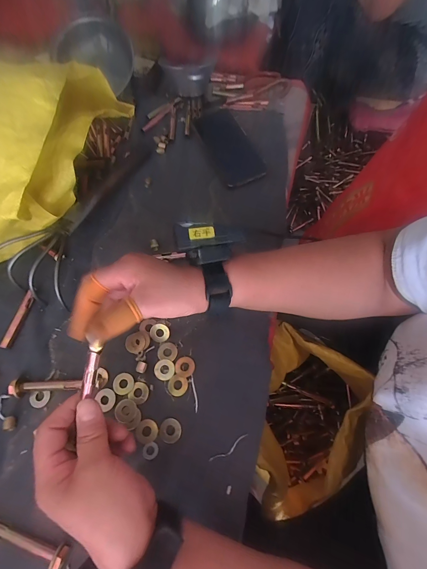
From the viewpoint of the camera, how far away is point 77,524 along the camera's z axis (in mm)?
181

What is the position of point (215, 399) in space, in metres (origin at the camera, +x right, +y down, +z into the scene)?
(0.002, 0.134, 0.305)

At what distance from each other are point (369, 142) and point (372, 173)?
26.54 inches

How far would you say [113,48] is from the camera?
49.4 centimetres

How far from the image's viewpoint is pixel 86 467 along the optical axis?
196mm

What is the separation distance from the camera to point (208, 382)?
0.311m

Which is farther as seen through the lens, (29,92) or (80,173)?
(80,173)

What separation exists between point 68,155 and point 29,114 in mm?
56

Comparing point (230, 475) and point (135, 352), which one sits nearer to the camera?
point (230, 475)

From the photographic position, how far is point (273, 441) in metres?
0.452

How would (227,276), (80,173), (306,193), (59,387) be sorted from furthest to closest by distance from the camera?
(306,193) > (80,173) > (59,387) > (227,276)

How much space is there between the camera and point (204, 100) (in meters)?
0.506

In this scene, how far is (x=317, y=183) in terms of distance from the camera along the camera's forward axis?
936 mm

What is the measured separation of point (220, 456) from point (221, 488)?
0.097 ft

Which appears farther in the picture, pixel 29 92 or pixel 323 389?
pixel 323 389

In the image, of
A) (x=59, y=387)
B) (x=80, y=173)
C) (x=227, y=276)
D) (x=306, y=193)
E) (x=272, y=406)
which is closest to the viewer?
(x=227, y=276)

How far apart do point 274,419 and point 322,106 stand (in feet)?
3.121

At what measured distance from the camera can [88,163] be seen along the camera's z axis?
1.443 ft

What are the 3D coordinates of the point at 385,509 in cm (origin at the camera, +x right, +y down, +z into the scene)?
(16.5, 21.6, 25.2)

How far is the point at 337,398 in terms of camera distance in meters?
0.540

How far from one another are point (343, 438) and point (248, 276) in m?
0.329

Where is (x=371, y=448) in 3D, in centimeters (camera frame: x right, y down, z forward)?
(16.8, 17.4, 27.9)

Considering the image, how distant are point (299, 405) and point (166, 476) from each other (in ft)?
1.091
